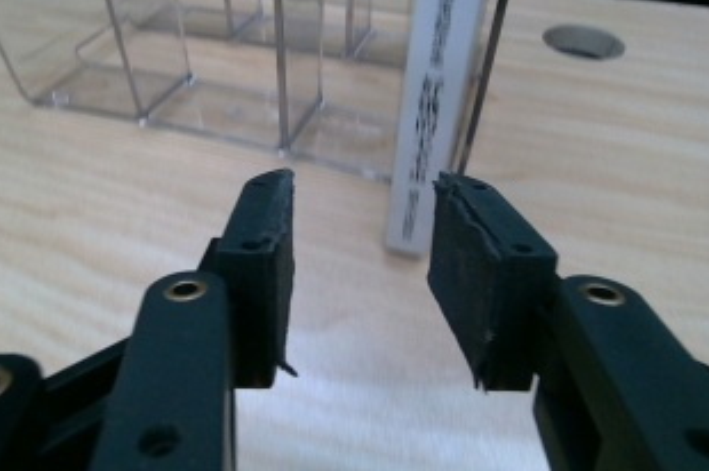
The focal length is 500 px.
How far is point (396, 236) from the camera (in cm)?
18.8
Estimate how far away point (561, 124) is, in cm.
25.4
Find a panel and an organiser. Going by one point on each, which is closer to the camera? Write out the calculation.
Panel: pixel (440, 69), depth ≈ 14.8 cm
Organiser: pixel (184, 49), depth ≈ 27.2 cm
Depths: 14.8 < 27.2
Closer: panel
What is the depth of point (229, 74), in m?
0.297
